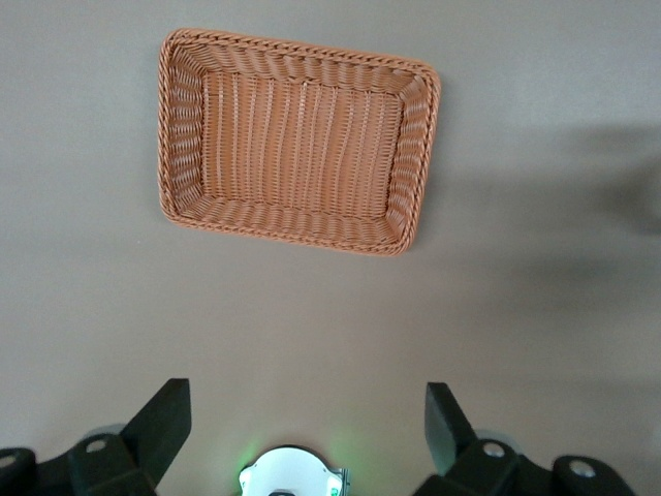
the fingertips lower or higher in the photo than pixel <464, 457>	Higher.
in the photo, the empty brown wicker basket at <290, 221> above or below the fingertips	Above.
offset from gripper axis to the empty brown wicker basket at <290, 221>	Left by 5.2 cm, up by 7.0 cm.
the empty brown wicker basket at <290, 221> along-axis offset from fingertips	41.3 cm.
